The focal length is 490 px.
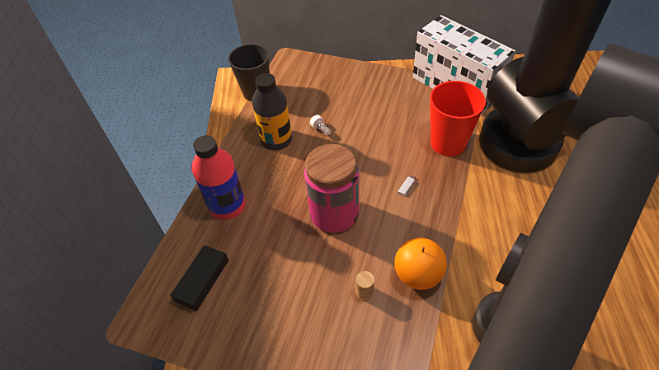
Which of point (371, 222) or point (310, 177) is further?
point (371, 222)

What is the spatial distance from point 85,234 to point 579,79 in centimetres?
101.6

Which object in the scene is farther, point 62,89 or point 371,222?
point 62,89

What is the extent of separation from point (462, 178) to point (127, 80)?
1.71 meters

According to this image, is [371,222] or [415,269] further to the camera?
[371,222]

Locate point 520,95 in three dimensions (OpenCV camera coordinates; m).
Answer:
(0.277, -0.130, 0.707)

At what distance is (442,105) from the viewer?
798 mm

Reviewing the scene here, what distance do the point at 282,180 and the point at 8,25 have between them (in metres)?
0.52

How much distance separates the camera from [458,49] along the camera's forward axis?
2.666 ft

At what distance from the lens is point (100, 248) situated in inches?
42.51

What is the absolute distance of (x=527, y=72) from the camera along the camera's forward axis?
0.68 metres

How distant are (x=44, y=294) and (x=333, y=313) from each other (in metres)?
0.55

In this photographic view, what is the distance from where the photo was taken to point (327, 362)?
0.61 meters

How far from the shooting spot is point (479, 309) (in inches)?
23.93

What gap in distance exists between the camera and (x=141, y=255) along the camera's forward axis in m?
1.29

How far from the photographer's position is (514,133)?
75.6 centimetres

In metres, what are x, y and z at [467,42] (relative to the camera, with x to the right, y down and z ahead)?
(0.232, -0.240, 0.824)
